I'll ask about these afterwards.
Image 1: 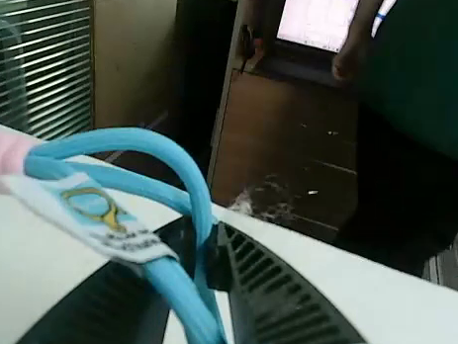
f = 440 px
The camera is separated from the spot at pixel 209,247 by 5 in.
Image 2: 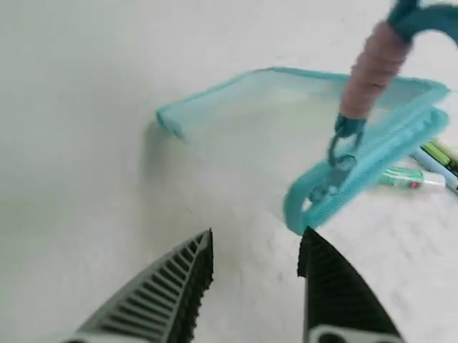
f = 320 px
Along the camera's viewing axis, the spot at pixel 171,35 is 14 in out.
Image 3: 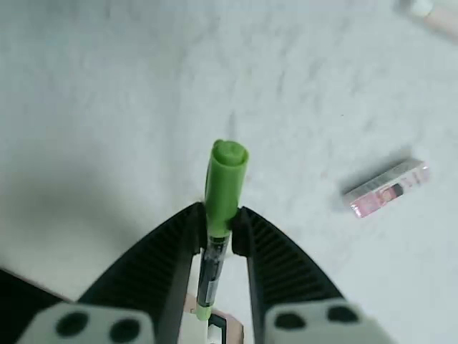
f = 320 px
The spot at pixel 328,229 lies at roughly 10 in from the camera.
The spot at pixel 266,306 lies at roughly 3 in from the camera.
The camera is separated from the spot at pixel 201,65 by 8 in.
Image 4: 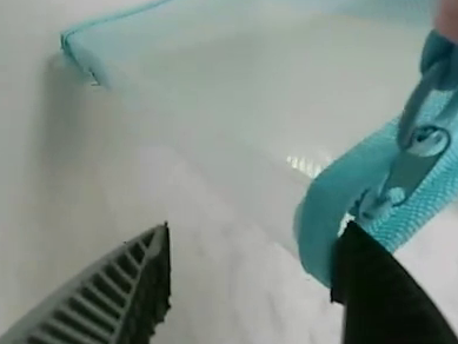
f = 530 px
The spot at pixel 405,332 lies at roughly 4 in from the camera.
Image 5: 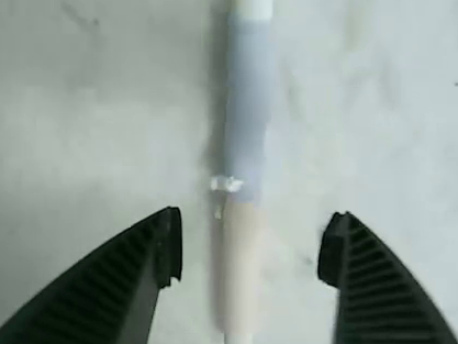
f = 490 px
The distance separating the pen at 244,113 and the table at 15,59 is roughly 3 in.
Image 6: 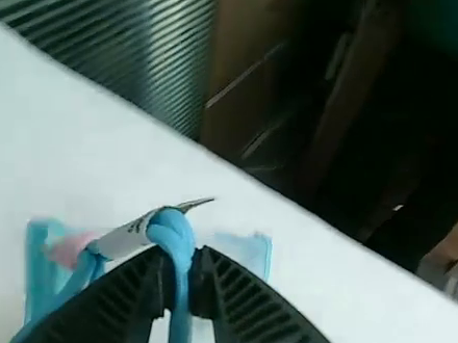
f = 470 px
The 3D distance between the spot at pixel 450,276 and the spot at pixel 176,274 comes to 65 in.
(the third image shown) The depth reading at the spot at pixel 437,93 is 9 in.
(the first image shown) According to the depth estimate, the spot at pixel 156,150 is 5 in from the camera.
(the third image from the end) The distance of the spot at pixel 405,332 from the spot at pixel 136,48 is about 9 in.
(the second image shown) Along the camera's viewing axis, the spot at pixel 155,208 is 12 in out.
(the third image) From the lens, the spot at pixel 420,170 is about 9 in away.
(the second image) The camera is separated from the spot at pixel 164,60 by 13 in.
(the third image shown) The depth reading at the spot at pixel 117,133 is 9 in.
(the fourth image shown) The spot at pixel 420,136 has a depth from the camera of 5 in.
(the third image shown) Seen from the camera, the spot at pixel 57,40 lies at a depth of 8 in.
